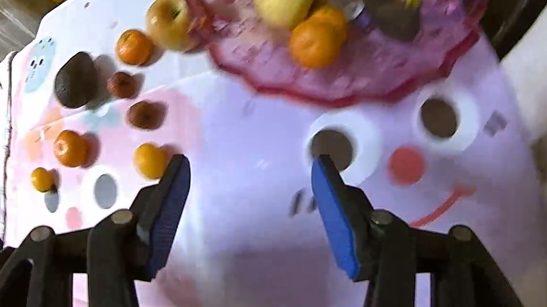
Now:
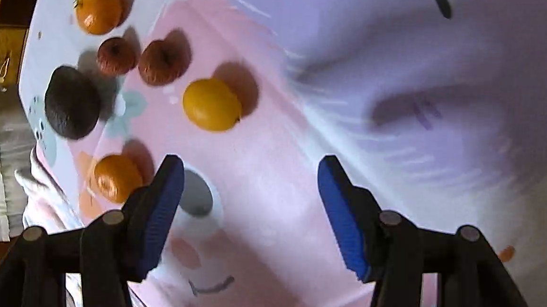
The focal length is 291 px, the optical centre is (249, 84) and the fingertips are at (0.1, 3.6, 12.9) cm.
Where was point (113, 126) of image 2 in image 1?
[89, 116]
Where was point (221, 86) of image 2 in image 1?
[161, 156]
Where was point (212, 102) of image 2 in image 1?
[151, 160]
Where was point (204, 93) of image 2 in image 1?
[151, 153]
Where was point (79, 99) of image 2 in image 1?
[83, 87]
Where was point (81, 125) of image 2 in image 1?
[72, 101]
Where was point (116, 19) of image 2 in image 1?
[138, 63]
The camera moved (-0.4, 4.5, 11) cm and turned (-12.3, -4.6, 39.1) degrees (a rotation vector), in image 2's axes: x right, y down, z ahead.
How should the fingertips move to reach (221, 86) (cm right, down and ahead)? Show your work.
Same point in image 1: (161, 156)
Lens distortion: too large to triangulate
Depth by eye ≈ 16.6 cm
Right of the camera = (x - centre x) × depth / focal length = (221 - 249) × 16.6 / 291 = -1.6 cm
Down from the camera = (y - centre y) × depth / focal length = (86 - 84) × 16.6 / 291 = 0.1 cm
Offset = (right, down, depth) - fingertips = (-1.6, 0.1, 16.6) - (0.1, 3.6, 12.9) = (-1.7, -3.5, 3.7) cm
Would closing now pinch that exact spot? no
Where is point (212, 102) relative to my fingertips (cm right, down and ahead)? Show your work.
Same point in image 1: (151, 160)
Lens distortion: too large to triangulate
Depth by eye ≈ 16.3 cm
Right of the camera = (x - centre x) × depth / focal length = (212 - 249) × 16.3 / 291 = -2.1 cm
Down from the camera = (y - centre y) × depth / focal length = (102 - 84) × 16.3 / 291 = 1.0 cm
Offset = (right, down, depth) - fingertips = (-2.1, 1.0, 16.3) - (0.1, 3.6, 12.9) = (-2.2, -2.6, 3.4) cm
Would closing now pinch that exact spot? no
